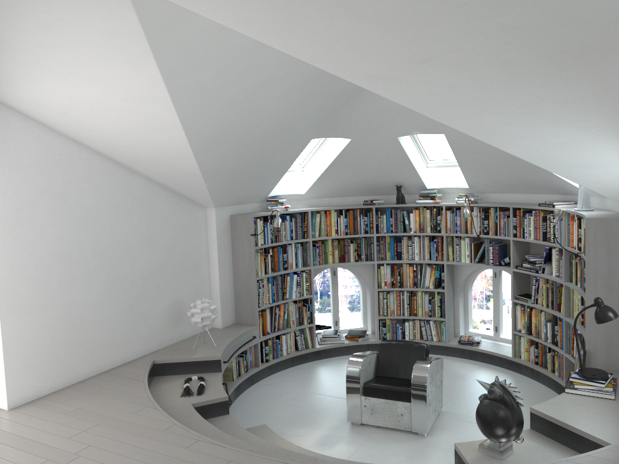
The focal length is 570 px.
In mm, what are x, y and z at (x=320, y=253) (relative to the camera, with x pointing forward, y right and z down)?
(7657, 143, 283)

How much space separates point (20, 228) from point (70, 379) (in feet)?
4.86

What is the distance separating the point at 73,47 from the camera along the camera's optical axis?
11.6 ft

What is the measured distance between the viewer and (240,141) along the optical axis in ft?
17.7

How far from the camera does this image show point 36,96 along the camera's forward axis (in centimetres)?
440

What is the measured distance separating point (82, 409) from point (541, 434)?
3643 mm

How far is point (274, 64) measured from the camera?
4376 mm

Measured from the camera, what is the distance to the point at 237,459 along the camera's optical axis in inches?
149

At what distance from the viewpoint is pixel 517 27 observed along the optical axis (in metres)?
2.63

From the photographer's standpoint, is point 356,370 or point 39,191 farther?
point 356,370

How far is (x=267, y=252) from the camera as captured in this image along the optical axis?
284 inches

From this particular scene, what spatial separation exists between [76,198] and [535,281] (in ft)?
16.5

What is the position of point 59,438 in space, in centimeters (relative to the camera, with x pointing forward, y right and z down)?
(421, -183, 151)

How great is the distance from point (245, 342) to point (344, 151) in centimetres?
259

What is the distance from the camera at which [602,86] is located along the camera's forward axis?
2.98m

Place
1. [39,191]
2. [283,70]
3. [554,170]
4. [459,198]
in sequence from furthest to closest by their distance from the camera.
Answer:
[459,198] > [39,191] > [283,70] > [554,170]

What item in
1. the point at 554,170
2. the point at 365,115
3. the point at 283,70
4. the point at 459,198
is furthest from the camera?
the point at 459,198

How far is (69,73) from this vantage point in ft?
12.8

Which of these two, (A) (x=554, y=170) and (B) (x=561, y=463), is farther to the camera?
(A) (x=554, y=170)

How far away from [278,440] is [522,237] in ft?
12.1

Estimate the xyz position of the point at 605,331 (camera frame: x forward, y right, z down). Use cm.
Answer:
(502, 263, 88)

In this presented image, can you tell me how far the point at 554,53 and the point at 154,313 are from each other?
478 centimetres

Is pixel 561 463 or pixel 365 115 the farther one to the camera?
pixel 365 115
